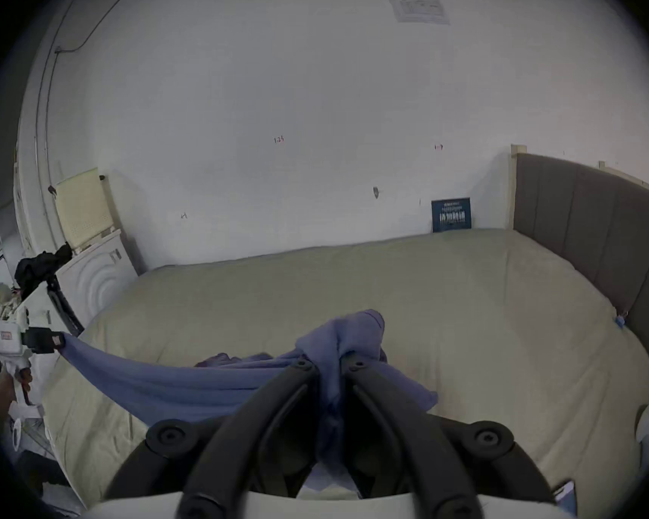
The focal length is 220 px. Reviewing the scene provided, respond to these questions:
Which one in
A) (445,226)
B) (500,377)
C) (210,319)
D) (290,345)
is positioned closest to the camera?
(500,377)

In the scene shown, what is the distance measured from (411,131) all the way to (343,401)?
0.865 metres

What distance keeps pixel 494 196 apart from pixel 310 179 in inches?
31.38

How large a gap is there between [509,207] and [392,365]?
85.8cm

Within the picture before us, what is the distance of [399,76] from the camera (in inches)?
22.72

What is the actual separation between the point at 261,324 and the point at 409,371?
359 millimetres

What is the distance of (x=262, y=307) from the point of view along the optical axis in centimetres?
57.7

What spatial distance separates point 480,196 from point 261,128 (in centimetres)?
94.9

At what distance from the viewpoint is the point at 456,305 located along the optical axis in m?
0.408

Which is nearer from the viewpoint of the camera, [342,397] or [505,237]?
[342,397]

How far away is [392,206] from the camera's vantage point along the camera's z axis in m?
0.821

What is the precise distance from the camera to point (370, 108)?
0.660m

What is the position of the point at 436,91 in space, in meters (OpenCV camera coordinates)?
(0.416, -0.637, 0.574)

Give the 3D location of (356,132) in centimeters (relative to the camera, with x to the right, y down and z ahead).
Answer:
(11.7, -47.9, 71.3)

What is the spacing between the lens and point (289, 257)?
876 millimetres

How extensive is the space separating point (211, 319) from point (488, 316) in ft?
2.310

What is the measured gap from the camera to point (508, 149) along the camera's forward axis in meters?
0.597

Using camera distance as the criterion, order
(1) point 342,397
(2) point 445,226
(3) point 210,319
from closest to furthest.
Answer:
(1) point 342,397, (3) point 210,319, (2) point 445,226

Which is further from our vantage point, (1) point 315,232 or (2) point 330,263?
(1) point 315,232

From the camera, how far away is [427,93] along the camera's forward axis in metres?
0.588

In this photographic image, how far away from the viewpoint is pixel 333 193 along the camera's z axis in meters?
0.838

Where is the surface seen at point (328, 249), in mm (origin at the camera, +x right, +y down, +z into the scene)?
(14, -42, 864)

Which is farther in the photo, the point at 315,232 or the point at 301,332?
the point at 315,232
